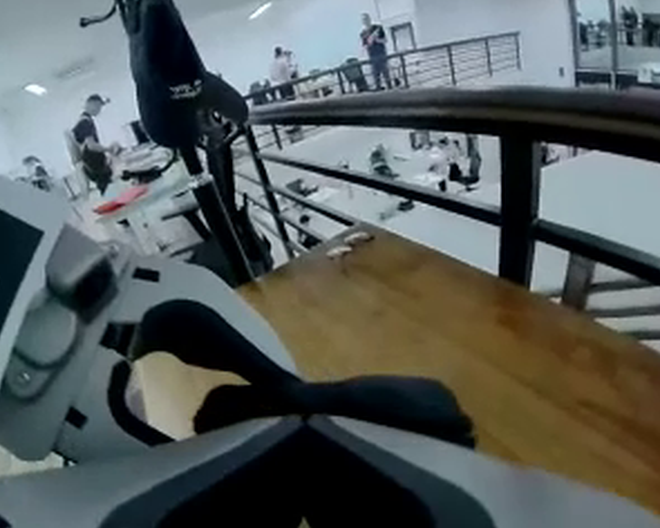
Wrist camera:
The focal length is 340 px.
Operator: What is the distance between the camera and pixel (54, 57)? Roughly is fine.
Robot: 111in
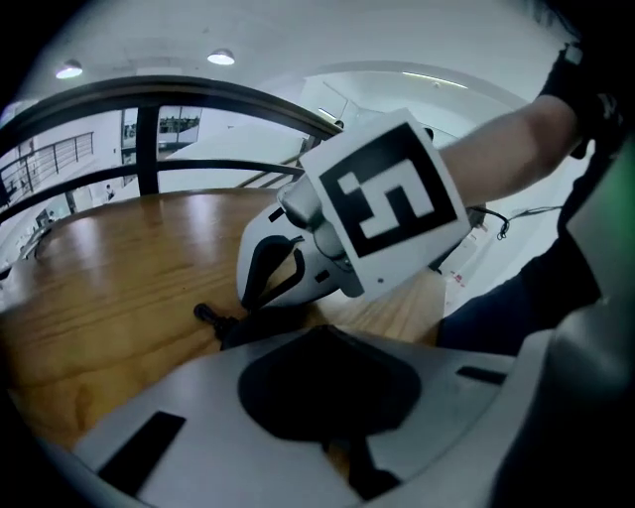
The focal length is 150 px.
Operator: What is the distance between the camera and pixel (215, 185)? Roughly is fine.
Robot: 60in
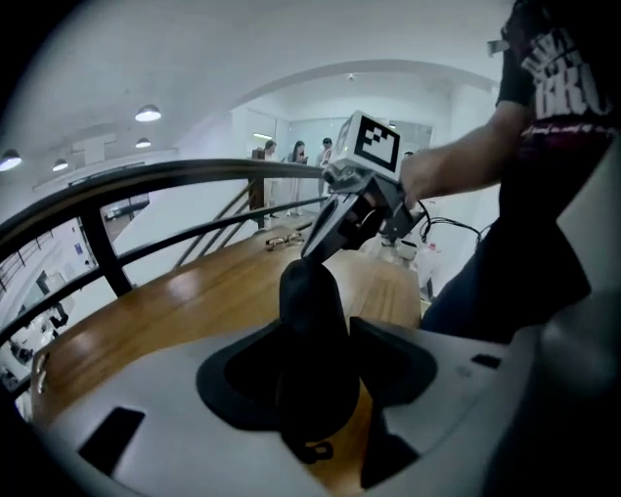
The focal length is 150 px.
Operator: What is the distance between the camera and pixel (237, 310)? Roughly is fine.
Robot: 10in
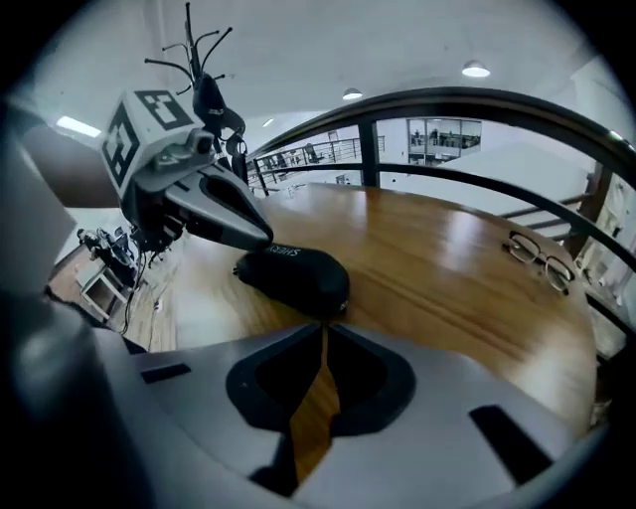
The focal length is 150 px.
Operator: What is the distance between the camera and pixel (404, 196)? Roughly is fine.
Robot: 14in
